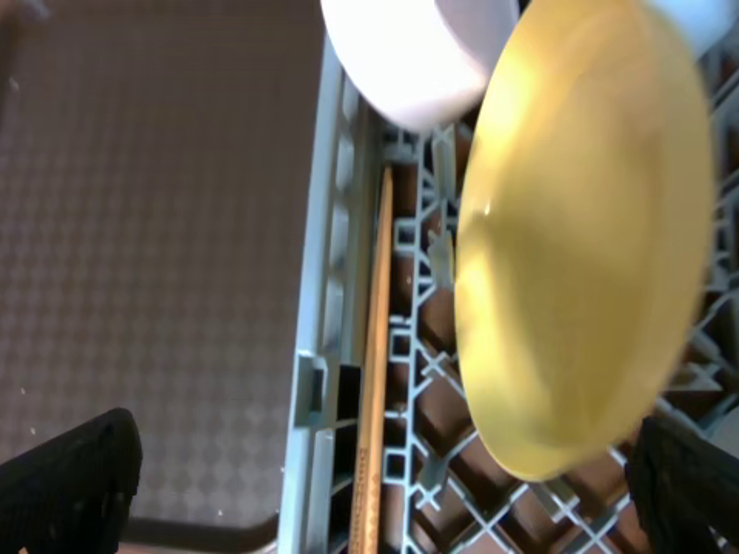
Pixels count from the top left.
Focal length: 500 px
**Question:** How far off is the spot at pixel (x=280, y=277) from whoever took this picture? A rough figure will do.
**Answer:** ~33 cm.

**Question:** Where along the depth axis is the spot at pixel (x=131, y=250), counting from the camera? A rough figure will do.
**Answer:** ~35 cm.

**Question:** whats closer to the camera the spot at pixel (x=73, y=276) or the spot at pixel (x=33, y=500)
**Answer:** The spot at pixel (x=33, y=500).

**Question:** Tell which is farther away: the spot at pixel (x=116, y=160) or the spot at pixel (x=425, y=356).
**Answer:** The spot at pixel (x=116, y=160).

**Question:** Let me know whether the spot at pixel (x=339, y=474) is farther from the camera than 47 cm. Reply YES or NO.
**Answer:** NO.

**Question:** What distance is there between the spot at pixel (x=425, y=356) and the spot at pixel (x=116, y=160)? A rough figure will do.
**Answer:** ~27 cm.

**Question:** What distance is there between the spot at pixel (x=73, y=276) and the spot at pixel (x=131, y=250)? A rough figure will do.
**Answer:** ~5 cm.

